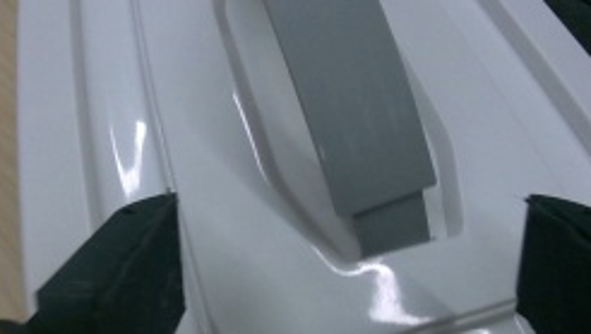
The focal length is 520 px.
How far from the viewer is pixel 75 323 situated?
6.2 cm

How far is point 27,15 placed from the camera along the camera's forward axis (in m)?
0.18

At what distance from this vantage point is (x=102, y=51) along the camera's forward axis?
0.593 ft

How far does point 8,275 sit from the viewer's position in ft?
0.83

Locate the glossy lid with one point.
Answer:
[159,145]

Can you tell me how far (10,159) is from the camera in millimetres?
293

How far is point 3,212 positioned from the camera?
0.27m

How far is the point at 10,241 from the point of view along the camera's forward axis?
0.27 metres
